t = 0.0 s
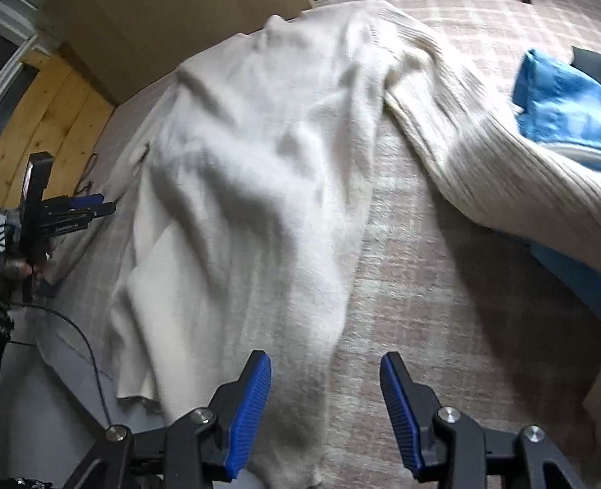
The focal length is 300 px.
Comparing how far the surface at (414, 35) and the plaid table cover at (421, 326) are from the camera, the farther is the surface at (414, 35).
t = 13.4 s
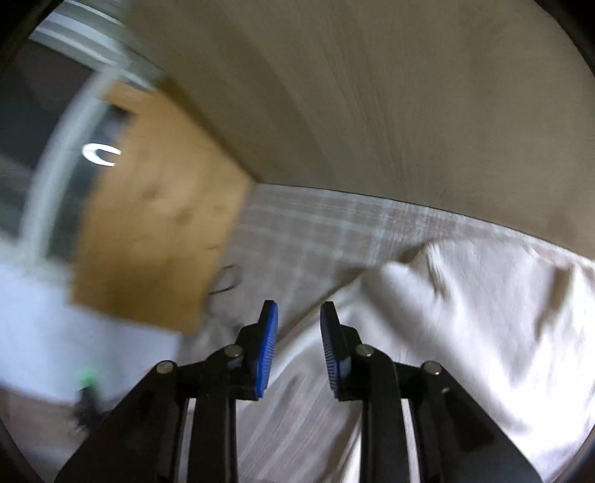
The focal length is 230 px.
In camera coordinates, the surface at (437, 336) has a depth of 15.3 cm.
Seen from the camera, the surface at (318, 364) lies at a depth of 20.4 cm.
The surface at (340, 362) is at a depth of 7.1 cm.
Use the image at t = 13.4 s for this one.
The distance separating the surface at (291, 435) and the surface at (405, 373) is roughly 20.9 cm.
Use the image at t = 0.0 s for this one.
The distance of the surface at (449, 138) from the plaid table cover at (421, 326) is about 14.5 cm.
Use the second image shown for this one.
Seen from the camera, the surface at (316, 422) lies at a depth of 18.2 cm.
